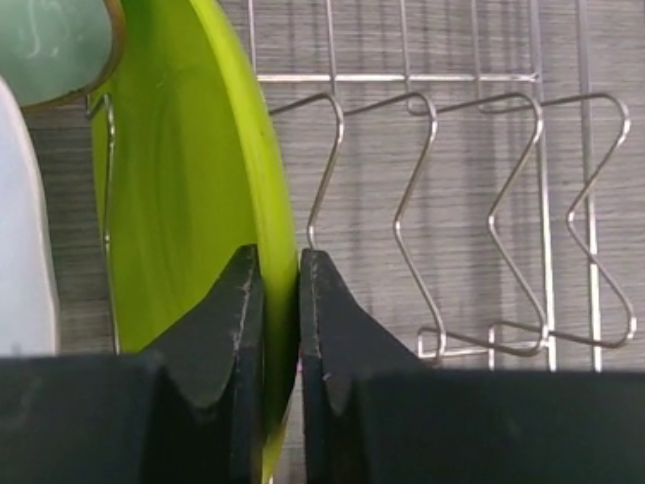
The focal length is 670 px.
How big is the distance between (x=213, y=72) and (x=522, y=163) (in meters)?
0.180

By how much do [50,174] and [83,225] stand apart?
0.076ft

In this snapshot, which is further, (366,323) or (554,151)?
(554,151)

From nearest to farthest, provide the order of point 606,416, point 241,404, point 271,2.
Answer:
1. point 606,416
2. point 241,404
3. point 271,2

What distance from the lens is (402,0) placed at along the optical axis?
28.2cm

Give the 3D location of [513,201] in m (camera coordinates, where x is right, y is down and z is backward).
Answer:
(0.085, -0.018, -0.300)

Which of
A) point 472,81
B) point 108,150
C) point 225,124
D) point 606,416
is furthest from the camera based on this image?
point 472,81

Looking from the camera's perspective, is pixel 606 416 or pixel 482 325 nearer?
pixel 606 416

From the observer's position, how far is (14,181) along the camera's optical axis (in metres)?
0.130

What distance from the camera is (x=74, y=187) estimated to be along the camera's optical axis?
10.02 inches

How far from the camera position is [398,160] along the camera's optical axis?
11.27 inches

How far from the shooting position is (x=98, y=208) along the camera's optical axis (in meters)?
0.251

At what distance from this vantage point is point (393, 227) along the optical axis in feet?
0.940

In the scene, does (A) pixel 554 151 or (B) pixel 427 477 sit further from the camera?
(A) pixel 554 151

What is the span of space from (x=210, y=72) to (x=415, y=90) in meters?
0.147

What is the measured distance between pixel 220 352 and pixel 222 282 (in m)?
0.033

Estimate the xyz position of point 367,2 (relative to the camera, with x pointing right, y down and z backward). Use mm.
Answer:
(19, -102, -280)

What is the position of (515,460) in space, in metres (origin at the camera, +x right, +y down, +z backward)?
(0.009, 0.010, -0.033)

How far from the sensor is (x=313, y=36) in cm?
27.5

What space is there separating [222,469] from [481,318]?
0.247 metres

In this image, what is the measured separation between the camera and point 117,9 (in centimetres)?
17.5

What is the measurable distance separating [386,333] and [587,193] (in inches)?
8.76

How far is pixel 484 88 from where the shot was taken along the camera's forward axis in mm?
294
